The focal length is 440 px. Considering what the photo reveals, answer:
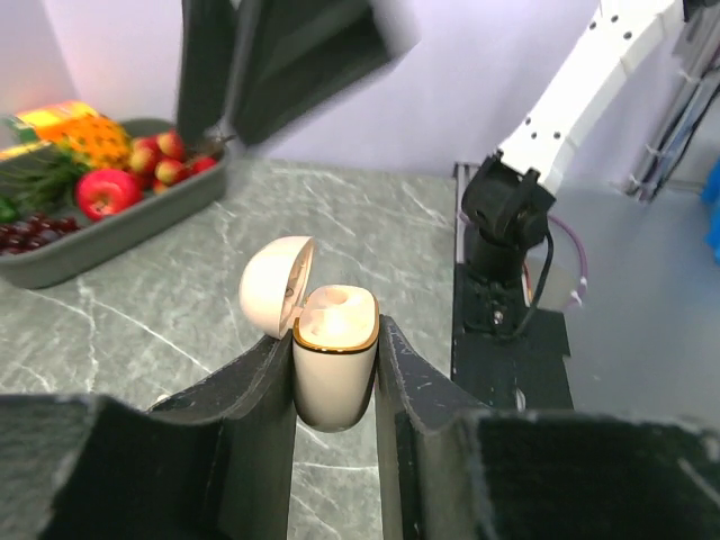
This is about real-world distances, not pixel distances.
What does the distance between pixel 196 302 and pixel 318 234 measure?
0.191 metres

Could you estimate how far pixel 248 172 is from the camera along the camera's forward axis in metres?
0.739

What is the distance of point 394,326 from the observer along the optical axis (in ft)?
0.428

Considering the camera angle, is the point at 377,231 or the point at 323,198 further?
the point at 323,198

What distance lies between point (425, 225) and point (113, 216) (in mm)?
409

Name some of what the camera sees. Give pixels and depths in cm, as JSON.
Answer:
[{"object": "fruit tray", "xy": [124, 219], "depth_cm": 53.6}, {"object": "charging case", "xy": [334, 371], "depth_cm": 10.9}]

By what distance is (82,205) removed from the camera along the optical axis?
1.880 feet

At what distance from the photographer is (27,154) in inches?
24.85

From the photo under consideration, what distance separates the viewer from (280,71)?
164mm

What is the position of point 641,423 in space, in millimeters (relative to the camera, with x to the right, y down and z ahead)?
(22, 12, 34)

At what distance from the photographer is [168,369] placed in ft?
1.442

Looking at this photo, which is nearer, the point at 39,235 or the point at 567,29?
the point at 39,235

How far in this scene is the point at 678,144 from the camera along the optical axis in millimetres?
641

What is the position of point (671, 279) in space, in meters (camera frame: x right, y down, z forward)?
(0.400, 0.009, 0.557)

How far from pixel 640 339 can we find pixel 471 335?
7.40 inches

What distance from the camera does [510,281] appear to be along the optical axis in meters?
0.523

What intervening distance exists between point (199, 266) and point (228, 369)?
0.495m

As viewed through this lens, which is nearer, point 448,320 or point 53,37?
point 448,320
